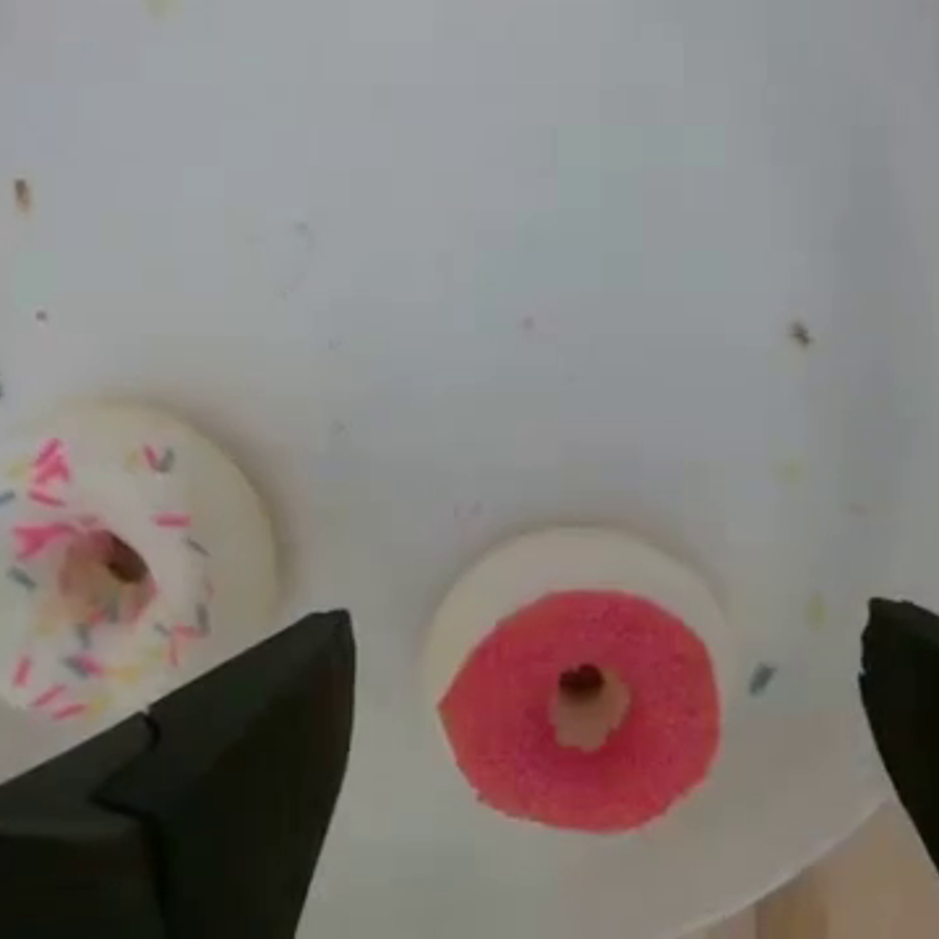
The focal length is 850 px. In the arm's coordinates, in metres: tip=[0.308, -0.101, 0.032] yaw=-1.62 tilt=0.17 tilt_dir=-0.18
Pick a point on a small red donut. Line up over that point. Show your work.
Small red donut: pixel (580, 710)
Going straight down, the gripper lands at: (593, 599)
Error right in the image ≈ -0.002 m
Error up in the image ≈ -0.018 m
Image right, in the arm's axes = (cos(yaw), sin(yaw)) = (cos(-1.62), sin(-1.62)) = (-0.049, -0.999)
Image up, in the arm's axes = (-sin(yaw), cos(yaw)) = (0.999, -0.049)
Move = error right × image right + error up × image up = -0.002 × (-0.049, -0.999) + (-0.018) × (0.999, -0.049) = (-0.018, 0.003) m
New position = tip + move = (0.308, -0.101) + (-0.018, 0.003) = (0.290, -0.098) m
Length of the move = √((-0.018)² + 0.003²) = 0.018 m
Lined up already (within 0.02 m)? 0.018 < 0.02, so yes
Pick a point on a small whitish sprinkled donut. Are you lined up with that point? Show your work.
Small whitish sprinkled donut: pixel (89, 554)
Going straight down, the gripper lands at: (593, 599)
Error right in the image ≈ -0.076 m
Error up in the image ≈ 0.005 m
Image right, in the arm's axes = (cos(yaw), sin(yaw)) = (cos(-1.62), sin(-1.62)) = (-0.049, -0.999)
Image up, in the arm's axes = (-sin(yaw), cos(yaw)) = (0.999, -0.049)
Move = error right × image right + error up × image up = -0.076 × (-0.049, -0.999) + 0.005 × (0.999, -0.049) = (0.009, 0.076) m
New position = tip + move = (0.308, -0.101) + (0.009, 0.076) = (0.317, -0.025) m
Length of the move = √(0.009² + 0.076²) = 0.077 m
Lined up (within 0.02 m)? 0.077 ≥ 0.02, so no
